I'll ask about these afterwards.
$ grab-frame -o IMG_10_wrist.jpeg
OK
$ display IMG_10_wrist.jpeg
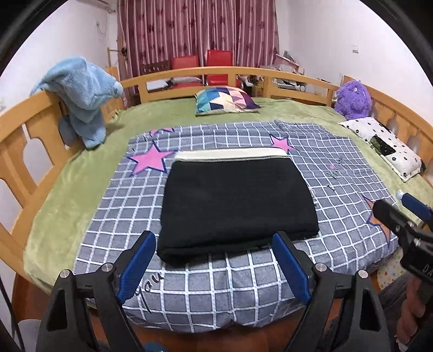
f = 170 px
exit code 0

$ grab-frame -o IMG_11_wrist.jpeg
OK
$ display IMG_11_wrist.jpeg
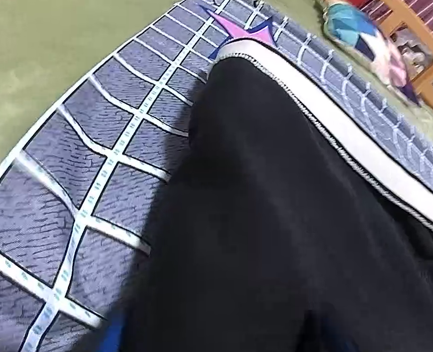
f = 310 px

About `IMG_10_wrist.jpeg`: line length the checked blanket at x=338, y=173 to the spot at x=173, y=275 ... 57.8 centimetres
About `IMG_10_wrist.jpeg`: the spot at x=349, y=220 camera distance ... 31.7 centimetres
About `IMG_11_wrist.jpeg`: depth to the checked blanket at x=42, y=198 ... 11.3 centimetres
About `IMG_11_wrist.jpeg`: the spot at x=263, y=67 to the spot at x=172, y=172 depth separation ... 4.2 centimetres
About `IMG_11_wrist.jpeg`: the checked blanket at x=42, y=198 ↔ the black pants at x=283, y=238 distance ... 10.2 centimetres
